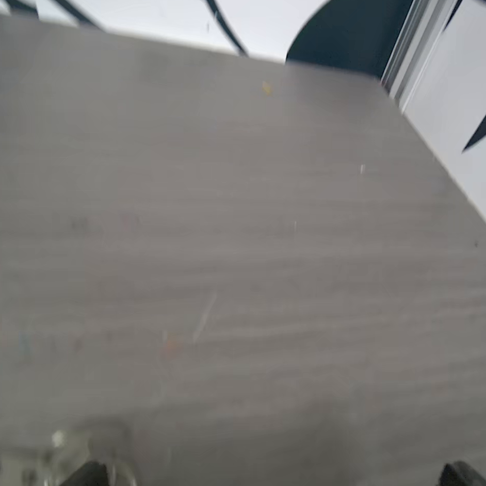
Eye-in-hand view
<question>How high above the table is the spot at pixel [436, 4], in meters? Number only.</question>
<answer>0.080</answer>
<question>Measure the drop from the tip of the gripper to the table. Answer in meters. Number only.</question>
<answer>0.043</answer>
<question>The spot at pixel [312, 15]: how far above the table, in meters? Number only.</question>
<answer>0.039</answer>
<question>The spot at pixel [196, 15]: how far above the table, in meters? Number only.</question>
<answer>0.016</answer>
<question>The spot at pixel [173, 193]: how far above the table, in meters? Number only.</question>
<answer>0.000</answer>
